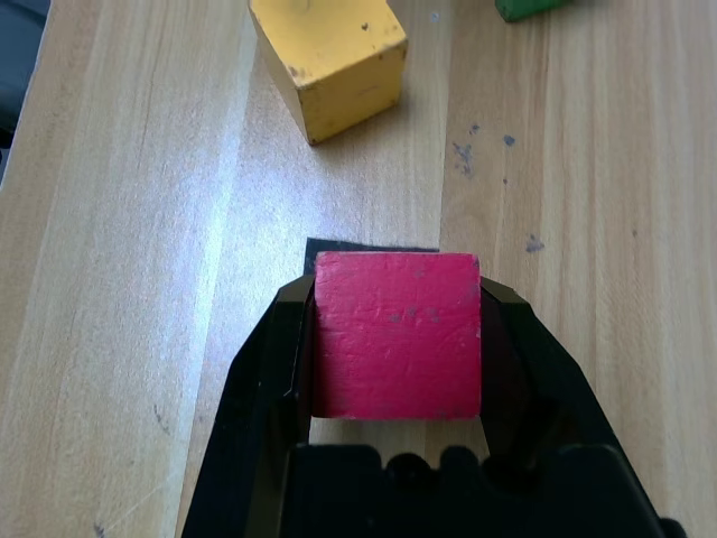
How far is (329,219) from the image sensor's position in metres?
0.164

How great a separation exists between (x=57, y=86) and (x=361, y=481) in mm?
196

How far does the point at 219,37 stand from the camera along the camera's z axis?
0.593ft

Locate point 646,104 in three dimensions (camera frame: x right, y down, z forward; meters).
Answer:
(0.115, -0.064, 0.171)

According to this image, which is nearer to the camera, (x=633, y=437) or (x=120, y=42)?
(x=633, y=437)

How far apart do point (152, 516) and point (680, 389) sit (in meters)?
0.180

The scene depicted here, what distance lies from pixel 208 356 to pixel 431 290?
8.6cm

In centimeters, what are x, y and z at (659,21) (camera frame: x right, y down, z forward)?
(12.5, -10.0, 17.8)

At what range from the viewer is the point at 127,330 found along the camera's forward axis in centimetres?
15.6

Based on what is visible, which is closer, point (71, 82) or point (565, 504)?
point (565, 504)

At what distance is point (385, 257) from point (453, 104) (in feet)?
0.299

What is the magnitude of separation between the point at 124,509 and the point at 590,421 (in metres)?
0.143

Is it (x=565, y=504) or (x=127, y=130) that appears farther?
(x=127, y=130)

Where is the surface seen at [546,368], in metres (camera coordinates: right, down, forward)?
(0.038, 0.020, 0.087)

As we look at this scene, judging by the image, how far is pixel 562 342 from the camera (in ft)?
0.503

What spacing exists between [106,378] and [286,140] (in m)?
0.108

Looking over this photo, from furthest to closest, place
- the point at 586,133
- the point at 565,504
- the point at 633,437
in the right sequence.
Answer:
1. the point at 586,133
2. the point at 633,437
3. the point at 565,504

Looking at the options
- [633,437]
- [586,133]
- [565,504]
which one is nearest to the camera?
[565,504]

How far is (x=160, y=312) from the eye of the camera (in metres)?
0.157

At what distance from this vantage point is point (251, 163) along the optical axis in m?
0.169

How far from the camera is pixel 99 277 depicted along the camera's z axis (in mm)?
160

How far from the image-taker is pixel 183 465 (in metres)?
0.146

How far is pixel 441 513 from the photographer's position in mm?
54
